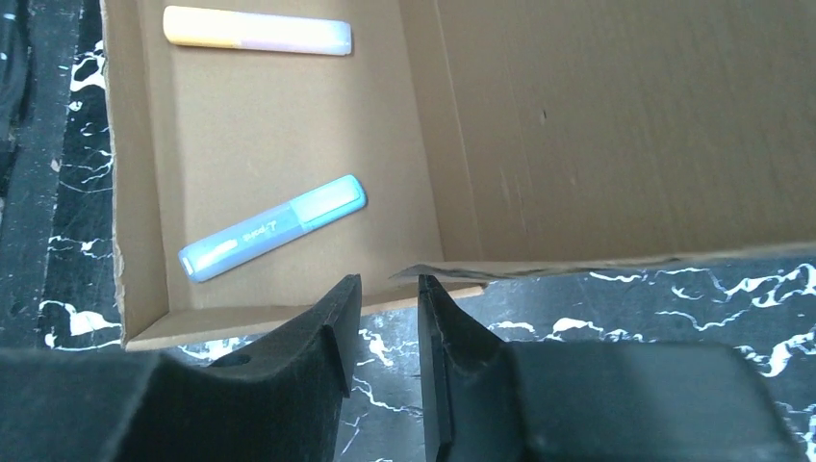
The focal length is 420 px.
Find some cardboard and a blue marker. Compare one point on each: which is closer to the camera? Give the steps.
Cardboard: at (488, 139), depth ≈ 19.6 cm
Blue marker: at (259, 235), depth ≈ 25.6 cm
Depths: 19.6 < 25.6
Answer: cardboard
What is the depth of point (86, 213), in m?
0.254
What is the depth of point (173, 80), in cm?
27.4
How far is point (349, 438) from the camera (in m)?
0.264
